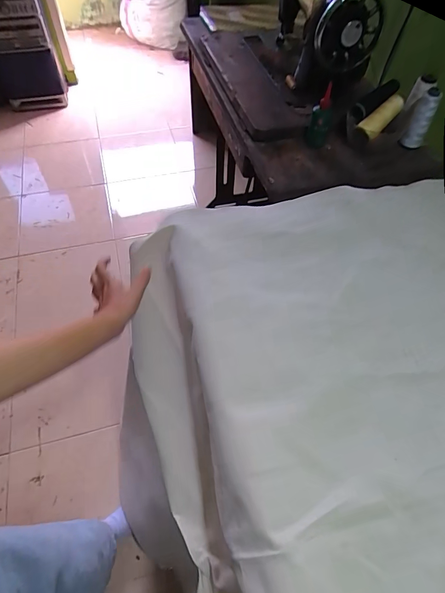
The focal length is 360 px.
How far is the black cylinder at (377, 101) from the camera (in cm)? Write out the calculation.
Endpoints: (352, 117), (397, 80)
Physical size: about 11.8 cm
Size in pixels = sqrt((397 - 352)^2 + (117 - 80)^2) = 58 px
Distance = focal length * physical size / size in pixels = 360 * 11.8 / 58 = 73.2 cm
